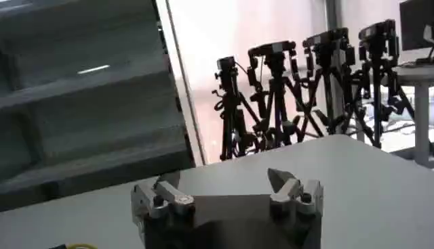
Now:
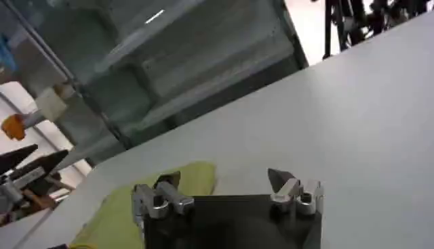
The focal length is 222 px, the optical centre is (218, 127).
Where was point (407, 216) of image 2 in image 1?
out of view
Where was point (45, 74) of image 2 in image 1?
out of view
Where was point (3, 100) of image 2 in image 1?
out of view
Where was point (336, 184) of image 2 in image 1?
out of view
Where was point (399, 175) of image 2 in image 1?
out of view
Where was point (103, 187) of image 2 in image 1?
out of view
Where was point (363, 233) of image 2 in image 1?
out of view
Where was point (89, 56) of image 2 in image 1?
out of view
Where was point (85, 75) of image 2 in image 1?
out of view
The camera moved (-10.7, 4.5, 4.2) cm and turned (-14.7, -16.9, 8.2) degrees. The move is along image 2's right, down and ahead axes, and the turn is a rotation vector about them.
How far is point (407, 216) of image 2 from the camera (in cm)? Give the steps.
Same point in image 1: out of view, so can't triangulate
Depth: about 18.4 cm
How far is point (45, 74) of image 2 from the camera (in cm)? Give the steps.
Same point in image 1: out of view, so can't triangulate
Depth: about 151.8 cm
